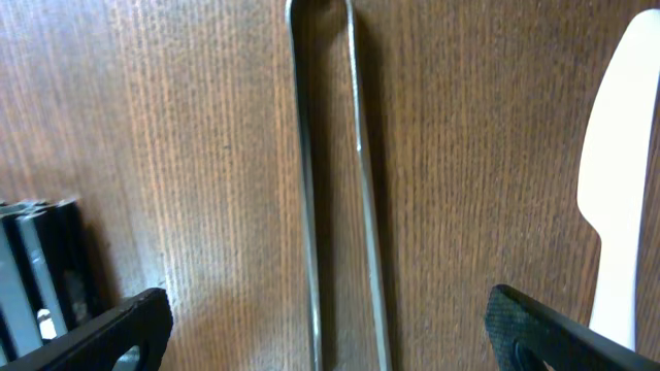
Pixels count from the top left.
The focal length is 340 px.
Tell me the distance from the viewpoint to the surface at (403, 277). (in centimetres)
14.7 cm
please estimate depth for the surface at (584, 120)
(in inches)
4.9 in
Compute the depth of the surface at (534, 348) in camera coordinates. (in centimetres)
7.4 cm
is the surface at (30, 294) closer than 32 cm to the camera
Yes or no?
Yes
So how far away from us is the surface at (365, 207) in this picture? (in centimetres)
13.8 cm
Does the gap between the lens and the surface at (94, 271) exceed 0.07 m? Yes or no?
Yes
